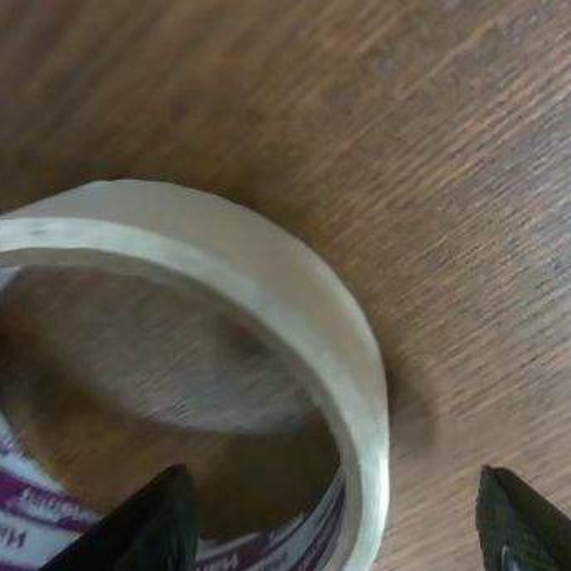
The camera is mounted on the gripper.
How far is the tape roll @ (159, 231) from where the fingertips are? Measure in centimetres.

5 centimetres

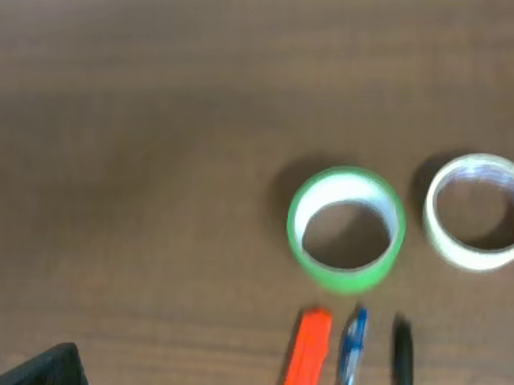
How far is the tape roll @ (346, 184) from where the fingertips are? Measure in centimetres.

29 centimetres

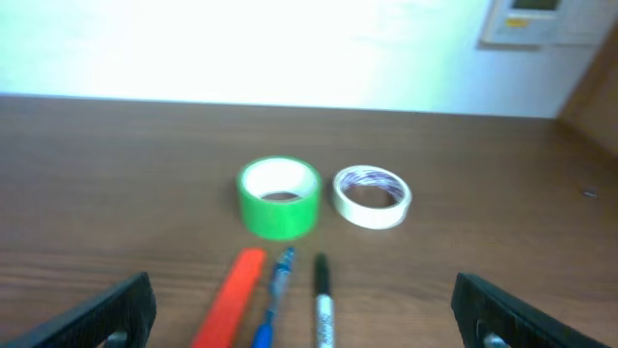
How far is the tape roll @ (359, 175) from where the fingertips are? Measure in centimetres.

34 centimetres

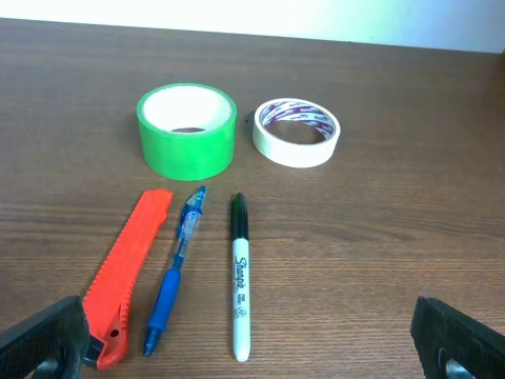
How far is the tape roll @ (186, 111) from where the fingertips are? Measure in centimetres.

30 centimetres

